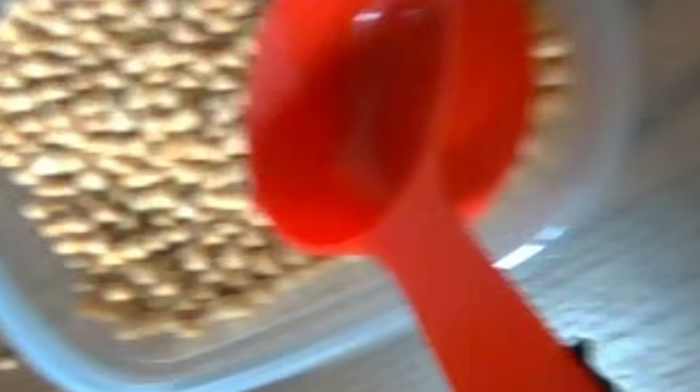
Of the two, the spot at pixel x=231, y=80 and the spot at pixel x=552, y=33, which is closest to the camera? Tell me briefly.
That would be the spot at pixel x=552, y=33.

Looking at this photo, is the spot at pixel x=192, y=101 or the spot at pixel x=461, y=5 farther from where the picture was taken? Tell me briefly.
I'd go with the spot at pixel x=192, y=101.

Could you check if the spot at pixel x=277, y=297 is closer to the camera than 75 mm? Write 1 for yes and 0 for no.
0

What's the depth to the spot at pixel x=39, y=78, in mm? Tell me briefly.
The camera is 183 mm from the spot at pixel x=39, y=78.

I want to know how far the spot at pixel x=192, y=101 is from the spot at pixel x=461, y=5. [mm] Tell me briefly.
Around 74 mm.

